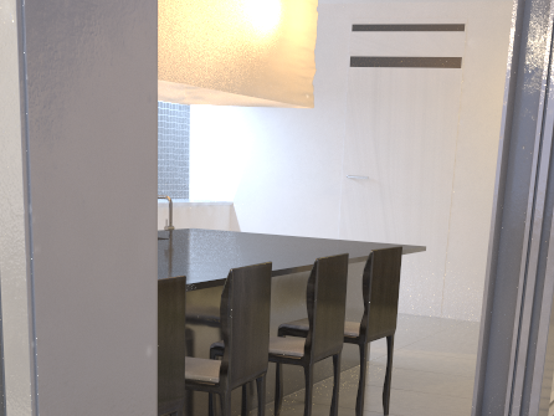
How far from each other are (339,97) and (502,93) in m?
0.69

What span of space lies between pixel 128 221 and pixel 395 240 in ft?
12.5

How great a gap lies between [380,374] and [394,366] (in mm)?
147

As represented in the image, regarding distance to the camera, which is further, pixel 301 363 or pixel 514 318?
pixel 514 318

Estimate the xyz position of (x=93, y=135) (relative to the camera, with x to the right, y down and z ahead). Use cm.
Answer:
(-12, -4, 71)

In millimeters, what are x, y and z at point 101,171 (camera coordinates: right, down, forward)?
(-116, -20, 714)

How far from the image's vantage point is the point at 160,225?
4290 millimetres

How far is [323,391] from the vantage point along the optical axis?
2.78 metres

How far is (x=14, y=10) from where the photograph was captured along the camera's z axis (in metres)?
0.64

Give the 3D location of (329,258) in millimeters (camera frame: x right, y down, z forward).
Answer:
(106, 105, 2118)

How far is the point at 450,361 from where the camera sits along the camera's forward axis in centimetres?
335

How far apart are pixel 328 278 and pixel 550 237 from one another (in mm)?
554

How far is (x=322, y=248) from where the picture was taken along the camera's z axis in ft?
9.53

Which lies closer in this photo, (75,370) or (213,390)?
(75,370)

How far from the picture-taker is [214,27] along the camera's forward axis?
2675 millimetres

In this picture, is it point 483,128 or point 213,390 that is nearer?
point 213,390

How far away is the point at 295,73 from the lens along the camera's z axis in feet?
10.2

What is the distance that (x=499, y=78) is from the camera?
171 inches

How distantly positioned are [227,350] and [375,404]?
99 centimetres

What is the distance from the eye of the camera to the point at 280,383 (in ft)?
8.09

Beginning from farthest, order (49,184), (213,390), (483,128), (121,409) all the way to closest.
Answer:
(483,128) > (213,390) > (121,409) > (49,184)

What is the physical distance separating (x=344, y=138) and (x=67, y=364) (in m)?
3.97

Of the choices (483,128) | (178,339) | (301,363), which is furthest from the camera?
(483,128)
